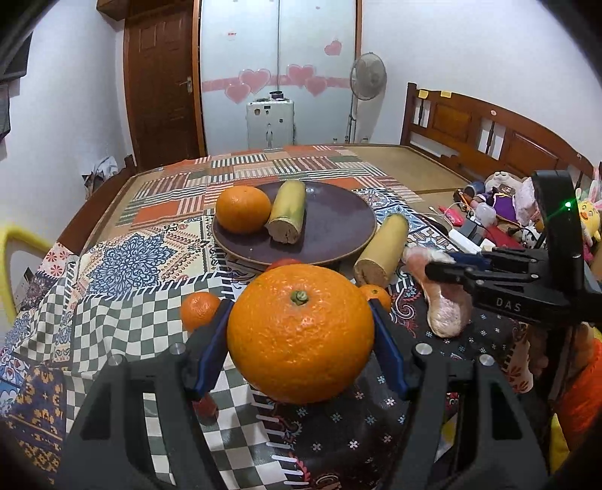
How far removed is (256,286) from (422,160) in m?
1.552

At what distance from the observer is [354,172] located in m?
0.982

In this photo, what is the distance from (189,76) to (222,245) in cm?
264.7

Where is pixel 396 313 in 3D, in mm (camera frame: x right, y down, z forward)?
(84, 62, 186)

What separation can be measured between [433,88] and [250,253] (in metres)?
1.679

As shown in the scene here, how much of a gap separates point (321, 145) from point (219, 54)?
1.306m

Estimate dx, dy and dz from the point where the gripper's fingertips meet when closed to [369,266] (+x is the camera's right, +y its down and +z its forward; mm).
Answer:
(58, -14, 63)

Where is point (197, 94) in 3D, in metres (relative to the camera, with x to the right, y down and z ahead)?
(-0.879, -1.250, 1.515)

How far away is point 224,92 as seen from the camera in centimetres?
163.8

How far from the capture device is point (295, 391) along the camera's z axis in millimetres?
74

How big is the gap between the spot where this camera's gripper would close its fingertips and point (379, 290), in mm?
71

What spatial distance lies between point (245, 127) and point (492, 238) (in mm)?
2034

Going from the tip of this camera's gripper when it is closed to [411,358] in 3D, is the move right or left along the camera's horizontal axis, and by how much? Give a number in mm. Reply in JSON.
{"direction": "right", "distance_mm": 39}

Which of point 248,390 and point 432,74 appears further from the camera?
point 432,74

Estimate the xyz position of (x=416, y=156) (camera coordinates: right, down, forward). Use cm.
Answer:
(78.3, -59.0, 135.9)

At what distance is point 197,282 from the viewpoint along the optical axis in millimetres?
216

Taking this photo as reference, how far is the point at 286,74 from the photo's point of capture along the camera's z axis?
168.4 cm

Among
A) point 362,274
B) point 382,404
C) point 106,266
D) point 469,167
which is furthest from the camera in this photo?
point 469,167

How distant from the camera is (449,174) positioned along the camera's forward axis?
1.122 meters

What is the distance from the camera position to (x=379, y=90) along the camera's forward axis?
61.22 inches

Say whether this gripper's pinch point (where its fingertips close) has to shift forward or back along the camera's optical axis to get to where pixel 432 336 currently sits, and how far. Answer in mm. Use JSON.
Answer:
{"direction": "forward", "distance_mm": 33}

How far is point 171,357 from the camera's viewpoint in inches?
2.55

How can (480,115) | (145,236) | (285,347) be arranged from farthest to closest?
(480,115), (145,236), (285,347)

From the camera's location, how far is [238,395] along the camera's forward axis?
0.128m

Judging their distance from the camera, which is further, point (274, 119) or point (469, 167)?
point (274, 119)

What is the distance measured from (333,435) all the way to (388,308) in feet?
0.338

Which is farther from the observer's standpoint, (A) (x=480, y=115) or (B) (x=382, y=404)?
(A) (x=480, y=115)
